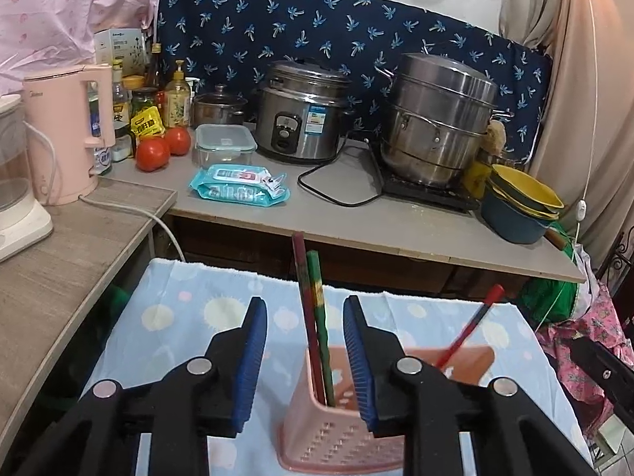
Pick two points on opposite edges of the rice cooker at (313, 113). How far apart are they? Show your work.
Physical span: about 24.2 cm
Endpoints: (259, 103), (346, 120)
Span in pixels = sqrt((346 - 259)^2 + (120 - 103)^2) = 89 px
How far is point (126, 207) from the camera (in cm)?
50.4
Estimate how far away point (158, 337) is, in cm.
35.4
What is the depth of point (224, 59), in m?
1.009
